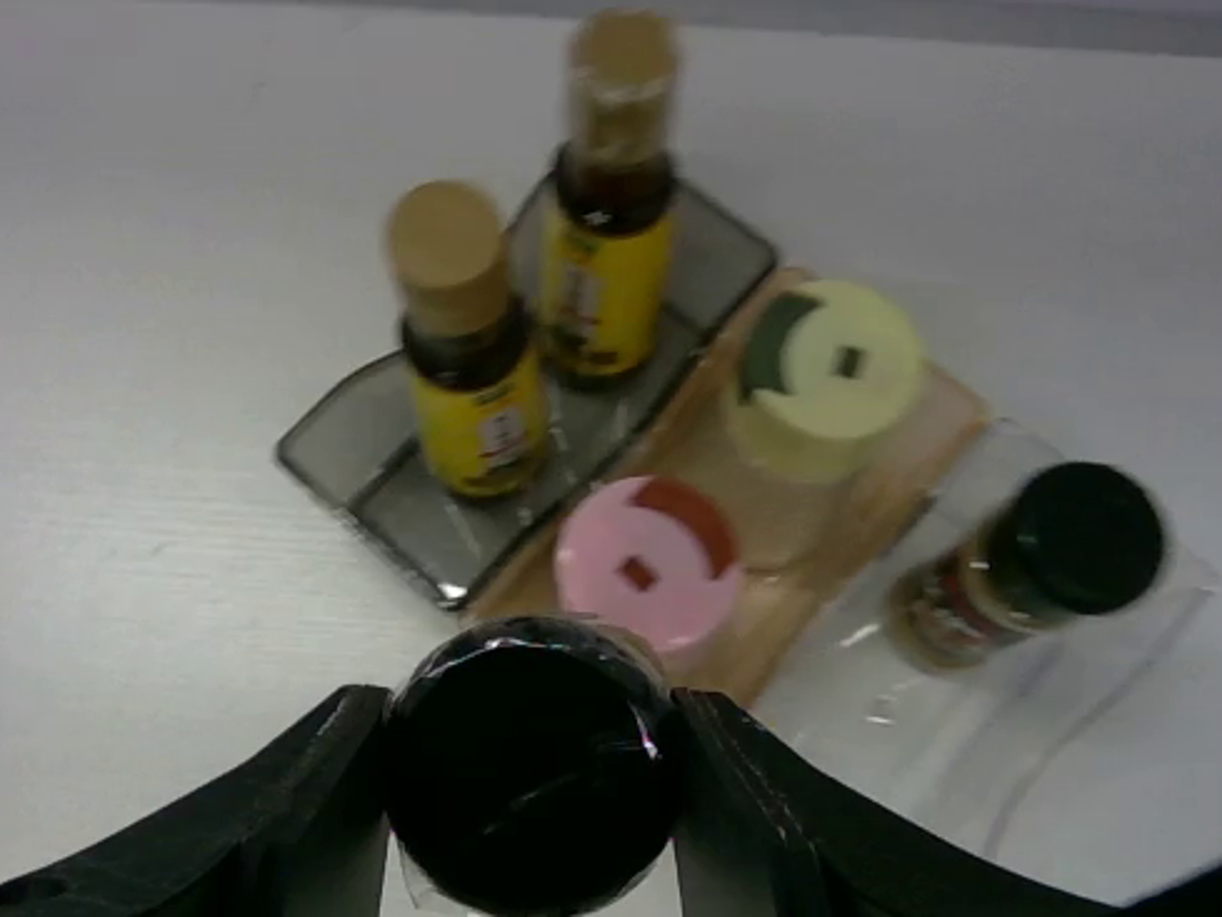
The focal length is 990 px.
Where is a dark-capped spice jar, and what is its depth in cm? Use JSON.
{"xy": [531, 773], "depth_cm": 12.9}
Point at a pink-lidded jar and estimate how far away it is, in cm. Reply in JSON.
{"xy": [648, 558], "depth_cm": 24.7}
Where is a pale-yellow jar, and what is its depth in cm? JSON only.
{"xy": [820, 378], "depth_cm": 25.6}
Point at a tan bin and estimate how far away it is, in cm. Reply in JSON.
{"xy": [913, 453], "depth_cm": 31.1}
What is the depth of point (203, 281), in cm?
39.4
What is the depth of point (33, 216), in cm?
40.5
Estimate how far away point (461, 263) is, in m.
0.220
